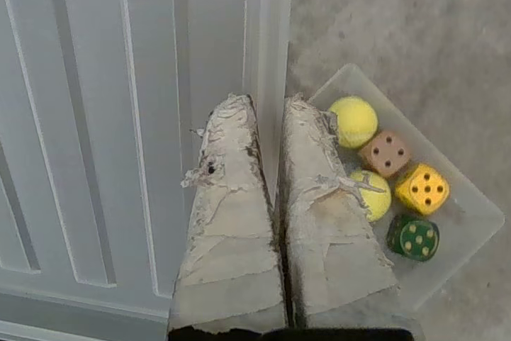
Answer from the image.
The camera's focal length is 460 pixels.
Prompt: If rows were numbered upward starting from the bottom edge, which of the tan die at 384,154 or the dark green die at 413,237 would be in a higher-numbered row?
Response: the tan die

Prompt: To keep the tan die at 384,154 in view, which half of the photo should you cover, the left or right?
Response: left

